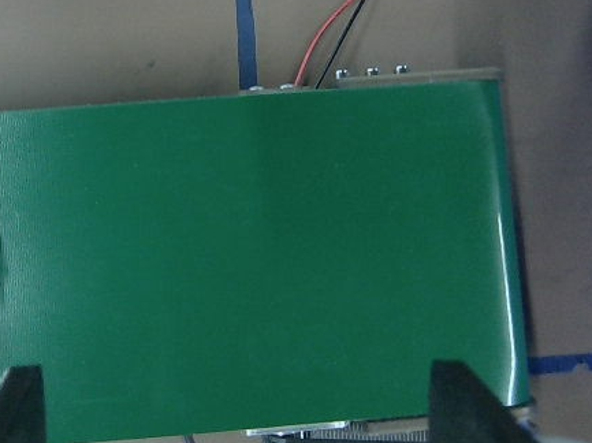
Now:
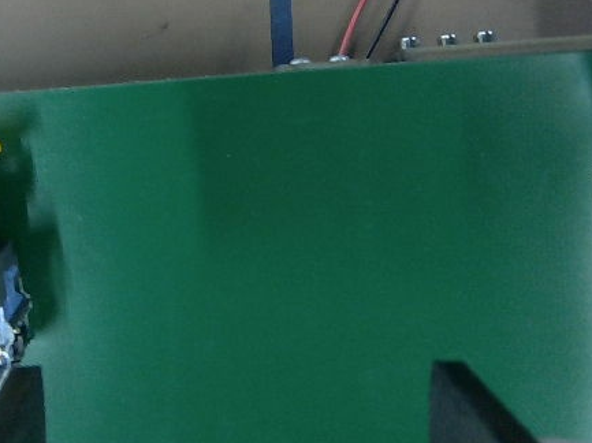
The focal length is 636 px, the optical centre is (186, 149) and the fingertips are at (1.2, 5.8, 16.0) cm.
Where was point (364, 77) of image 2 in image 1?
[302, 100]
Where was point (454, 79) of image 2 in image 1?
[376, 102]
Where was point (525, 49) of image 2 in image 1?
[433, 79]
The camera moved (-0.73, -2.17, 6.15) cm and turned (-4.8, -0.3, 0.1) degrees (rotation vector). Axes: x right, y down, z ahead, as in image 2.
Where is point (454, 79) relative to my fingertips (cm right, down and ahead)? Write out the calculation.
In image 1: (376, 102)
Lens distortion: small
With the camera's turn undone = (376, 102) rotated by (4.8, 0.3, -0.1) degrees = (381, 48)
Disparity in x = 381 − 454 = -73 px
Pixels from centre = 381 − 186 = 195 px
Depth = (focal length × move right − pixels from centre × move ahead) / disparity = (636 × (-0.73) − 195 × 6.15) / (-73) = (-464.28 − 1199.25) / (-73) = -1663.53 / (-73) = 22.8 cm
Right of the camera = (x − centre x) × depth / focal length = (454 − 186) × 22.8 / 636 = 9.6 cm
Down from the camera = (y − centre y) × depth / focal length = (79 − 149) × 22.8 / 636 = -2.5 cm
From the fingertips = (right, down, depth) − fingertips = (9.6, -2.5, 22.8) − (1.2, 5.8, 16.0) = (8.4, -8.3, 6.8) cm
Between the fingers? no
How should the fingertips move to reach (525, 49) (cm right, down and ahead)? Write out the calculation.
In image 1: (433, 79)
Lens distortion: small
With the camera's turn undone = (433, 79) rotated by (4.8, 0.3, -0.1) degrees = (440, 24)
Disparity in x = 440 − 525 = -85 px
Pixels from centre = 440 − 186 = 254 px
Depth = (focal length × move right − pixels from centre × move ahead) / disparity = (636 × (-0.73) − 254 × 6.15) / (-85) = (-464.28 − 1562.1) / (-85) = -2026.38 / (-85) = 23.8 cm
Right of the camera = (x − centre x) × depth / focal length = (525 − 186) × 23.8 / 636 = 12.7 cm
Down from the camera = (y − centre y) × depth / focal length = (49 − 149) × 23.8 / 636 = -3.7 cm
From the fingertips = (right, down, depth) − fingertips = (12.7, -3.7, 23.8) − (1.2, 5.8, 16.0) = (11.5, -9.5, 7.8) cm
Between the fingers? no
